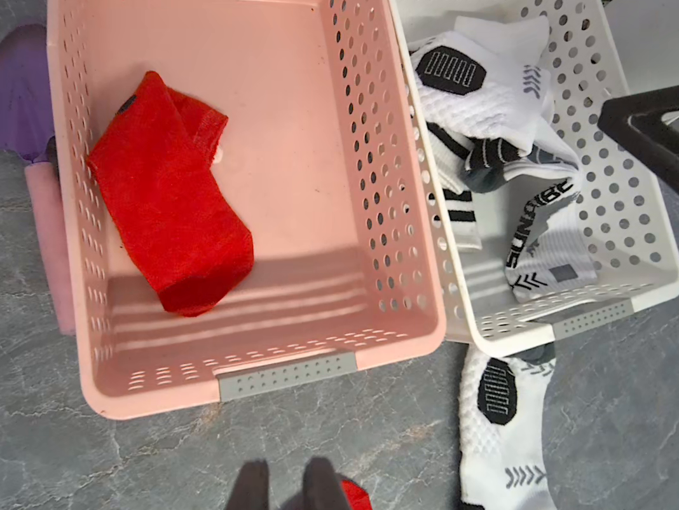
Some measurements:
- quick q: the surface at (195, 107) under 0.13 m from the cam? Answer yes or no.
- no
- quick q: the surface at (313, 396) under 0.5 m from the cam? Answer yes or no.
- yes
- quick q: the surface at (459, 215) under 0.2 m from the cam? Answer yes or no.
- no
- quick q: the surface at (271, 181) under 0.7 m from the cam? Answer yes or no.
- yes
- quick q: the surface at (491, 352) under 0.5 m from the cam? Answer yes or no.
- yes
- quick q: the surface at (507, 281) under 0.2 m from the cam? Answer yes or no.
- no
